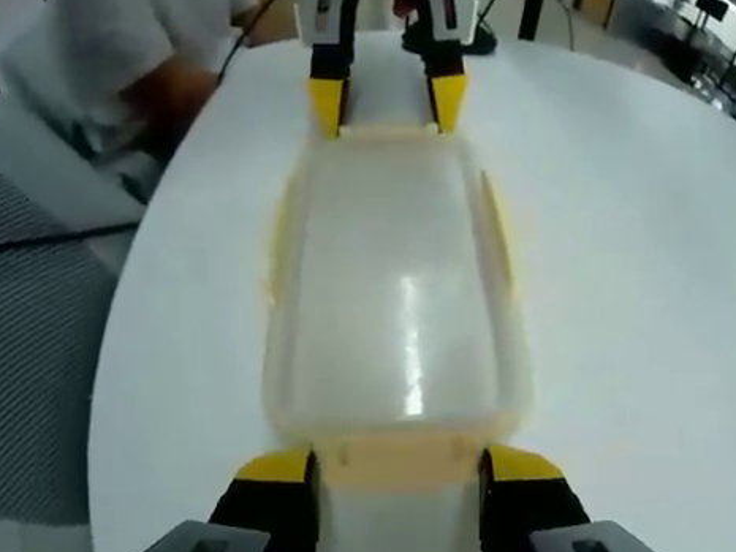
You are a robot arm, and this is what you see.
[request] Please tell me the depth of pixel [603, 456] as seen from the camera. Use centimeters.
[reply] 10.6
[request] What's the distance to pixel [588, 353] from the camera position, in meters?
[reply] 0.132
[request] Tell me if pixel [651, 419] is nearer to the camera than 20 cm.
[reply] yep
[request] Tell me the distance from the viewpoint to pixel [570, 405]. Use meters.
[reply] 0.121
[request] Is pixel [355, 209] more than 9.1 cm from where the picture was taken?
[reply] yep
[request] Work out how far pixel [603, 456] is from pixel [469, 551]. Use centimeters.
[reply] 7.3
